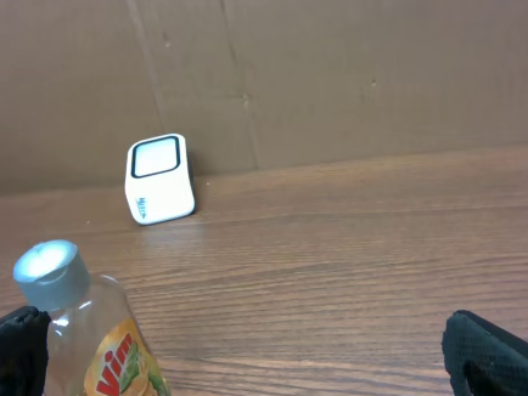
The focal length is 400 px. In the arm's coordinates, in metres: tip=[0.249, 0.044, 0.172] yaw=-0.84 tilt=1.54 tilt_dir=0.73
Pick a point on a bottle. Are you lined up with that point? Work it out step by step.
Bottle: pixel (104, 368)
Where the gripper would land, going straight down: below the picture
Error right in the picture ~ -0.099 m
Error up in the picture ~ 0.072 m
Picture right, in the arm's axes = (cos(yaw), sin(yaw)) = (cos(-0.84), sin(-0.84)) = (0.667, -0.745)
Picture up, in the arm's axes = (-sin(yaw), cos(yaw)) = (0.745, 0.667)
Move = error right * picture right + error up * picture up = -0.099 * (0.667, -0.745) + 0.072 * (0.745, 0.667) = (-0.012, 0.122) m
New position = tip + move = (0.249, 0.044) + (-0.012, 0.122) = (0.237, 0.166) m
Length of the move = sqrt((-0.012)**2 + 0.122**2) = 0.123 m
Lined up (within 0.02 m)? 0.123 >= 0.02, so no
